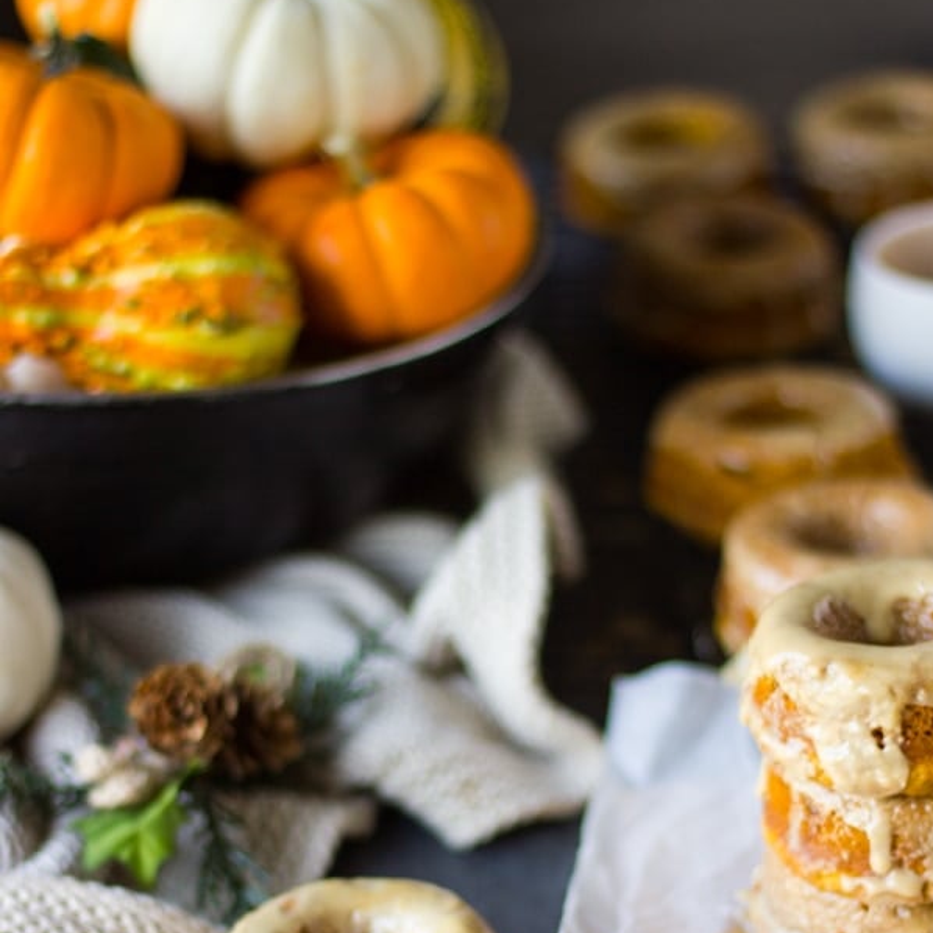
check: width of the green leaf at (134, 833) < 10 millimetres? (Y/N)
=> N
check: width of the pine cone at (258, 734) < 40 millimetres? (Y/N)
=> Y
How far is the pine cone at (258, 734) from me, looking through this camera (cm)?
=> 76.9 centimetres
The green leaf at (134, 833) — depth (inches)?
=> 29.3 inches
